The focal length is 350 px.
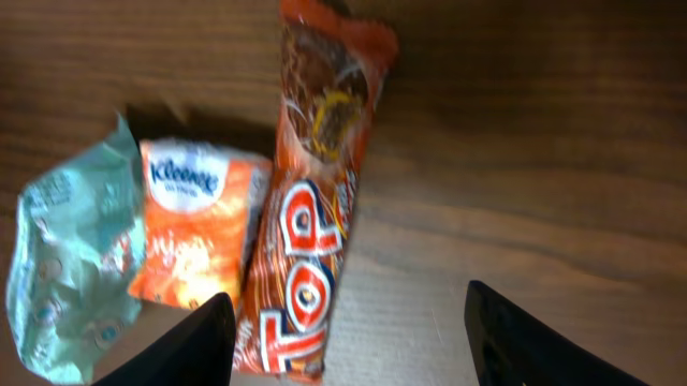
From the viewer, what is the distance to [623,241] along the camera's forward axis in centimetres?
14.9

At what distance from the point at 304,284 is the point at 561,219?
116mm

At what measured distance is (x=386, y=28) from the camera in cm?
15.1

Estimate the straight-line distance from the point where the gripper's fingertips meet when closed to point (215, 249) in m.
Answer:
0.07

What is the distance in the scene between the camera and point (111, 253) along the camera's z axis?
0.481 ft

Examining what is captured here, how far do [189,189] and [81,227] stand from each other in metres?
0.04

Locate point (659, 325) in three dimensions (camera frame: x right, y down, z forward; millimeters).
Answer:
(140, 59, 151)

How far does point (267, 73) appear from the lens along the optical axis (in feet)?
0.54

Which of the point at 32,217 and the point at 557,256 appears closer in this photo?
the point at 32,217

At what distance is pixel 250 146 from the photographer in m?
0.17

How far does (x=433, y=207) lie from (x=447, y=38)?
0.244ft

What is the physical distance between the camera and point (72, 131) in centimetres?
18.4

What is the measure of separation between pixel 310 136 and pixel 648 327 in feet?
0.56

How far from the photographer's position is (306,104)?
5.52 inches

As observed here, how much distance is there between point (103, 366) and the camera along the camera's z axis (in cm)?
20.2

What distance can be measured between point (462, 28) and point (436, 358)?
153 mm

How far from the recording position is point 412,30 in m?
0.15

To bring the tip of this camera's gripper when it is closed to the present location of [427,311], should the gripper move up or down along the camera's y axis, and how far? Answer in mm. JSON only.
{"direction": "down", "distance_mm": 23}

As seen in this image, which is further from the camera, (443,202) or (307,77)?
(443,202)

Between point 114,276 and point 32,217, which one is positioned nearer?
point 32,217

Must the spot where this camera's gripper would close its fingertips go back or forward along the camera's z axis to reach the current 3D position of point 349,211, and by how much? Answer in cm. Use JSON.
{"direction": "forward", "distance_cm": 5.8}

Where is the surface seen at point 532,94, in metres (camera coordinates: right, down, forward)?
(0.082, -0.041, 0.147)

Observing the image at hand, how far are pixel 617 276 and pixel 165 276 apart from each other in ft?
0.64

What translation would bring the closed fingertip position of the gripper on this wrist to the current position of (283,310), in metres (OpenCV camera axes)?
(-0.024, 0.017, 0.056)

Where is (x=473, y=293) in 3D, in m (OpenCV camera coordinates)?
(0.035, 0.027, 0.091)
